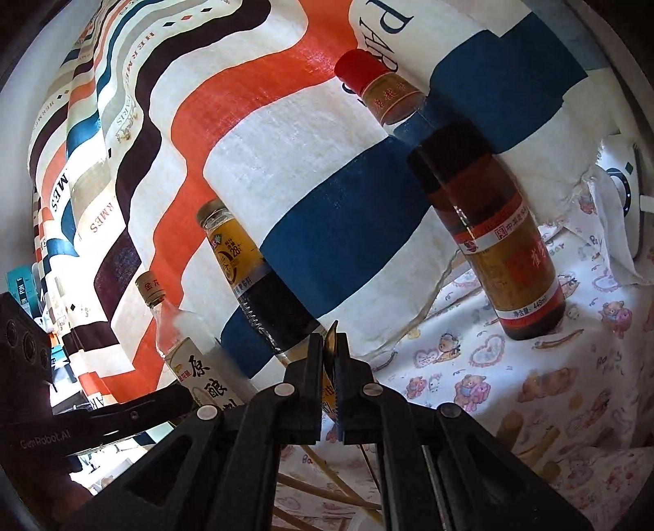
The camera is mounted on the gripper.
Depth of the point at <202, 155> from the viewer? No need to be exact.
The distance between the lens and the point at <202, 155> is 16 centimetres.

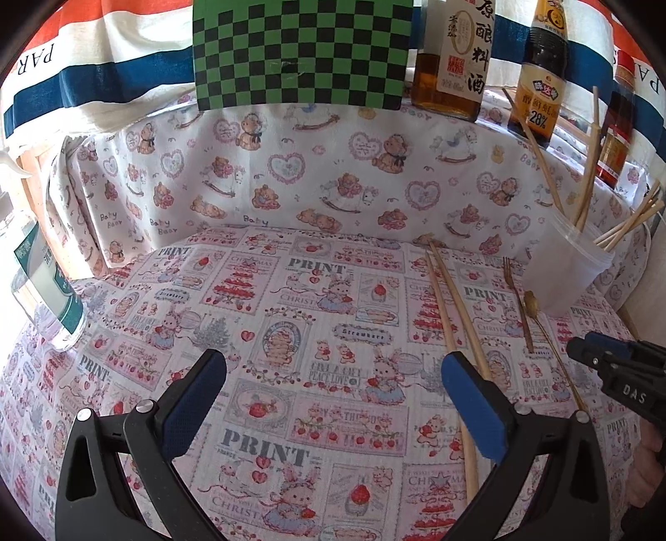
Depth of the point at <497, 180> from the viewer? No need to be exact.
The distance between the lens and the point at <497, 180> is 21 centimetres.

